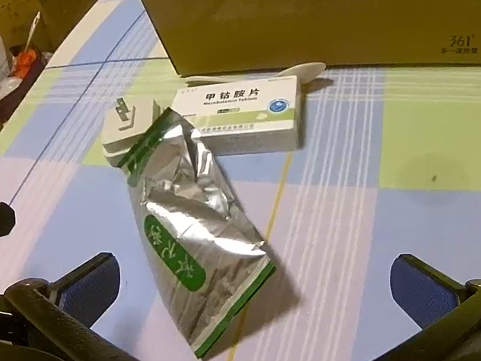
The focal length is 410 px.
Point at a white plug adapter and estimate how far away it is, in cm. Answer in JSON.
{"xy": [127, 124], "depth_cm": 38.2}
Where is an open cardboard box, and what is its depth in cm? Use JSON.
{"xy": [323, 8], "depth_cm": 35.7}
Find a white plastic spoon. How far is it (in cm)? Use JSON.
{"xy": [301, 71], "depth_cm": 38.8}
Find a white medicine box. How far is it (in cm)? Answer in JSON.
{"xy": [243, 116], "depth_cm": 36.3}
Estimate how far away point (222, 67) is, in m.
0.443
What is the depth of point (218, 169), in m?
0.338
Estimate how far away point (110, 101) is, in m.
0.473
